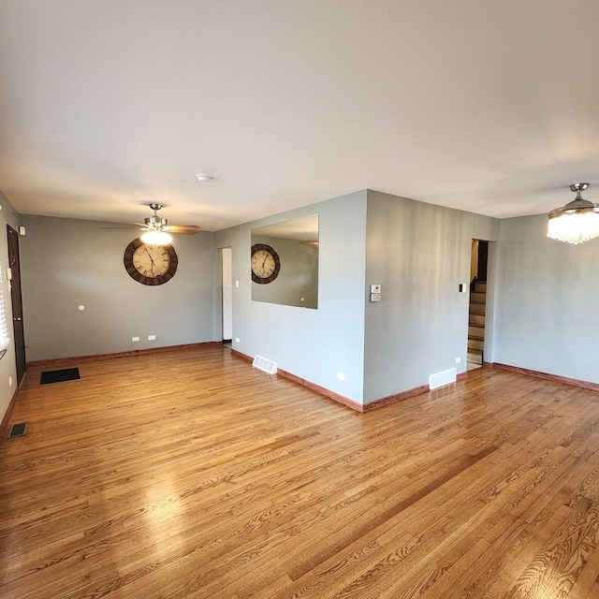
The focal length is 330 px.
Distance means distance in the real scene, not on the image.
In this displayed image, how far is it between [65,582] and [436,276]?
4588mm

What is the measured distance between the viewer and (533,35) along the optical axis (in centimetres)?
132

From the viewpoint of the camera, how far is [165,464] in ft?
8.98

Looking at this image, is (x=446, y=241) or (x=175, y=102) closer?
(x=175, y=102)

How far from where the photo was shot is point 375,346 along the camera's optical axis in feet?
12.8

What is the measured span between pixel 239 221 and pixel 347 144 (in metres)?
3.69

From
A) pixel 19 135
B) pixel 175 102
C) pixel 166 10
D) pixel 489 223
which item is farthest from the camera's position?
pixel 489 223

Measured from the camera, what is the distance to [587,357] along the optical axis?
4.70 metres

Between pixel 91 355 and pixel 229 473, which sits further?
pixel 91 355

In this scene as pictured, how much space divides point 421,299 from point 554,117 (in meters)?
2.65

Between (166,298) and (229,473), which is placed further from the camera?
(166,298)

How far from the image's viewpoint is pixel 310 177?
326cm

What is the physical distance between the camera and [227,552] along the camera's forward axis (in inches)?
73.5

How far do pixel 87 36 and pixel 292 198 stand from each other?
115 inches

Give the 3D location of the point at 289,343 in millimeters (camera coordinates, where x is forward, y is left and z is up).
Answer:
(5012, 150, -677)

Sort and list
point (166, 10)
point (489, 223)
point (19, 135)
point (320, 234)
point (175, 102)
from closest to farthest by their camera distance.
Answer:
point (166, 10) < point (175, 102) < point (19, 135) < point (320, 234) < point (489, 223)

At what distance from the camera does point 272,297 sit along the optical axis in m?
5.44

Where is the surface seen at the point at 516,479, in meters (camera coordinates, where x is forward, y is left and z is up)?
(2.56, -1.69, -1.40)

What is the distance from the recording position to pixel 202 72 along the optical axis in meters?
1.58

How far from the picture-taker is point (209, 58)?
1479 millimetres

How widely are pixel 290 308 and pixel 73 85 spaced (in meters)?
3.66

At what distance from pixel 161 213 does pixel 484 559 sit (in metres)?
5.34

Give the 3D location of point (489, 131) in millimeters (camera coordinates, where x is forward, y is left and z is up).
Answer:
(2182, -1263, 1114)
